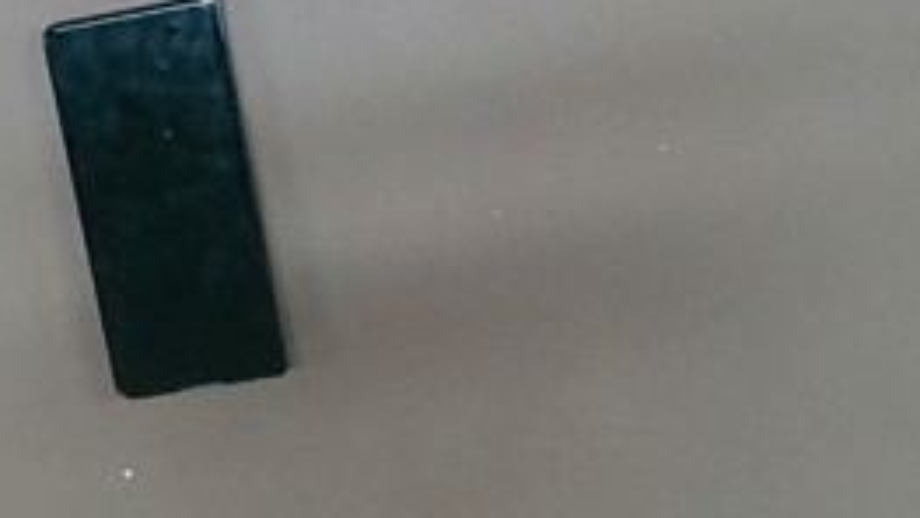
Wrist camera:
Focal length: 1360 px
Could you tell me whether the phone near <145, 78> would fit into a gap 10cm wide?
yes
Roughly how long would you say the phone near <145, 78> is (cm)? Digits only.
15.6
